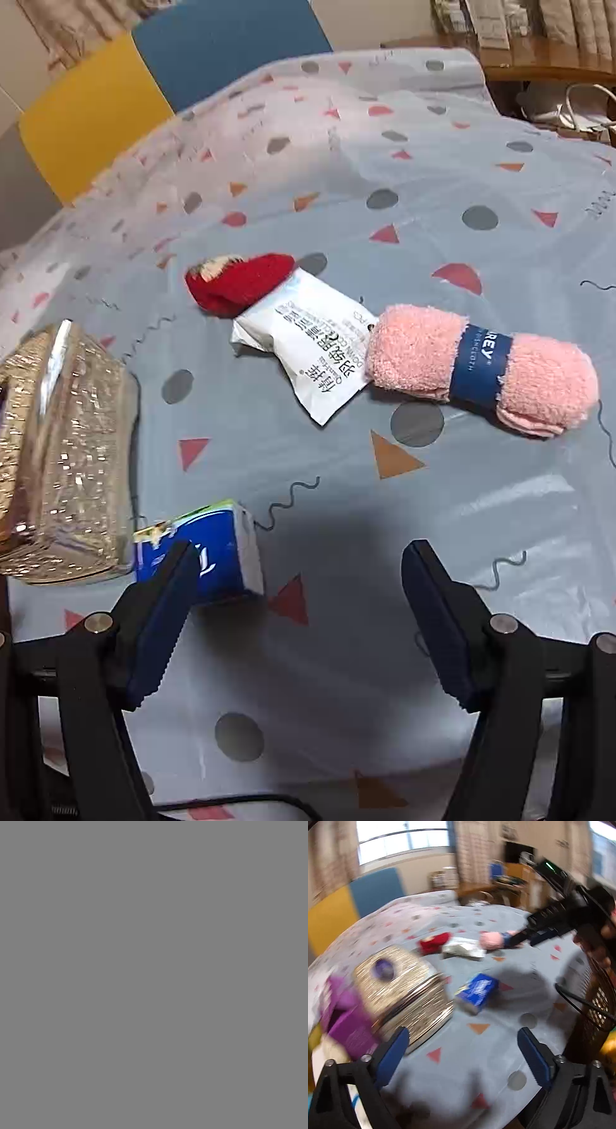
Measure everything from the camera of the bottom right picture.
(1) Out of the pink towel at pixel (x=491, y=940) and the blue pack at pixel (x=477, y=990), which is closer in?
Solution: blue pack
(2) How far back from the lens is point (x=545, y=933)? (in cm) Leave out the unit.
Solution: 22.9
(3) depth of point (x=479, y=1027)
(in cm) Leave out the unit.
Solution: 23.0
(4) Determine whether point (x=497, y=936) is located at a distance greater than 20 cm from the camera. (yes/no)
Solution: yes
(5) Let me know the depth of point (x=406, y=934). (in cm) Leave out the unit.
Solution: 52.0
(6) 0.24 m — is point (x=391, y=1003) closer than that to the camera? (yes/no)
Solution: yes
